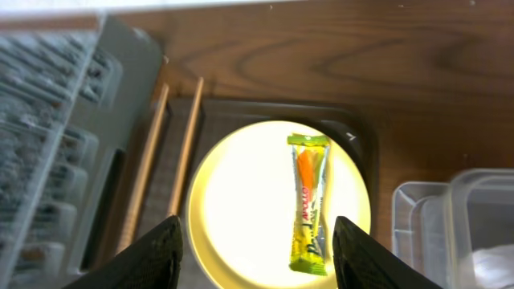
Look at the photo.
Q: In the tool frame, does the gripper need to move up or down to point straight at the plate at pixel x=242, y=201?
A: down
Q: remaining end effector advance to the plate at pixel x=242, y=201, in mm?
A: 165 millimeters
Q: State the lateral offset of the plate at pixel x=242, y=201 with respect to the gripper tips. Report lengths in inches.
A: 0.6 inches to the left
